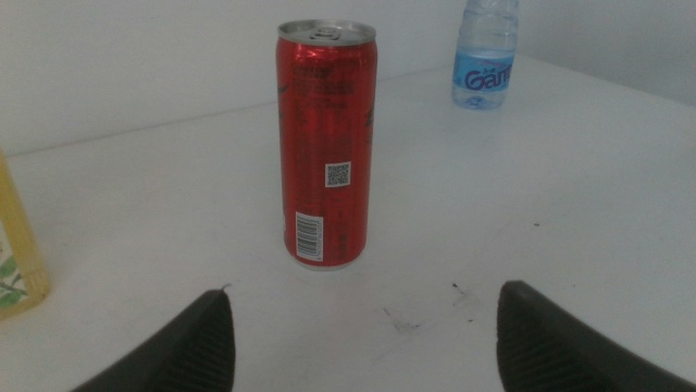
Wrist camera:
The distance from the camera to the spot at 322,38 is 25 centimetres.
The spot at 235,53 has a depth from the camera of 54 centimetres.
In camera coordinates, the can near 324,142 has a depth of 28 centimetres.
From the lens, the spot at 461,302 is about 31 centimetres away.
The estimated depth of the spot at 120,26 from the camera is 47 centimetres.
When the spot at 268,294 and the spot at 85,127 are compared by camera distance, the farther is the spot at 85,127.
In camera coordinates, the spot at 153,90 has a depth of 52 centimetres.
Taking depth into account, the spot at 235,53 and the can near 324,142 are 32 centimetres apart.
